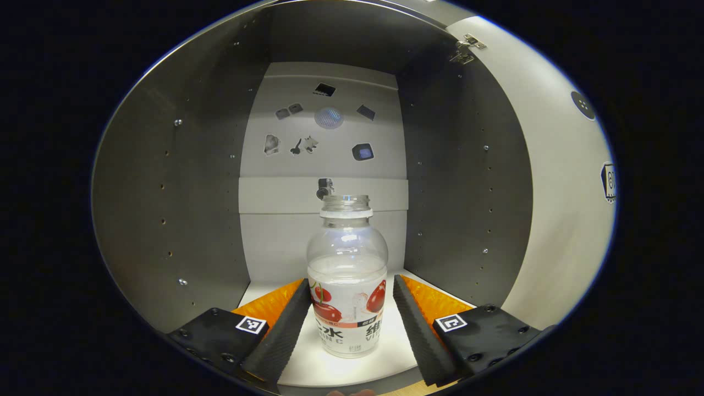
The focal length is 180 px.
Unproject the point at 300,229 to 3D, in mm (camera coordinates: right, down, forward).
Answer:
(-100, 59, 309)

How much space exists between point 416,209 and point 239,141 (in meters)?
0.382

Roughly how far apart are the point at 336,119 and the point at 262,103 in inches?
7.16

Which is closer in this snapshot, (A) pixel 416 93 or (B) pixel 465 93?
(B) pixel 465 93

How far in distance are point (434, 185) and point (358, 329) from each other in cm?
27.6

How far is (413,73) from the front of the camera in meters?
0.307

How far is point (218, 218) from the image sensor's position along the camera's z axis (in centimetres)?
20.2

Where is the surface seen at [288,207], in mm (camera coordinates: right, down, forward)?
(-120, 12, 303)

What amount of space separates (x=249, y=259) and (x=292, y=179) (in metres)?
0.198

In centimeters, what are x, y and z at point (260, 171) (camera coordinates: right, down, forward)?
(-17.9, -6.3, 29.9)

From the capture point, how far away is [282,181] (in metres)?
0.304

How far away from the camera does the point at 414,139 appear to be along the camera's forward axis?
0.347 m

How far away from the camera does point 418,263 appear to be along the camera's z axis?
12.60 inches

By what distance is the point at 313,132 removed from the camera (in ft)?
1.099

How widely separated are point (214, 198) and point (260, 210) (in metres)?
0.103

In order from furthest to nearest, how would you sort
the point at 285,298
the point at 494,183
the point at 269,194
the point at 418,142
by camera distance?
the point at 418,142, the point at 269,194, the point at 494,183, the point at 285,298

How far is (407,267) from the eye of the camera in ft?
1.167

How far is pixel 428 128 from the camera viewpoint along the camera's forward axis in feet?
0.978

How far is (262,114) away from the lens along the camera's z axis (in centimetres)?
30.2

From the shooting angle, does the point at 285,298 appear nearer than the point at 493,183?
Yes

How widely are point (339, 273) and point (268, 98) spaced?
0.417 m

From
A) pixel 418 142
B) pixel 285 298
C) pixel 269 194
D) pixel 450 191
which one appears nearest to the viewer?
pixel 285 298

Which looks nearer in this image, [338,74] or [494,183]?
[494,183]
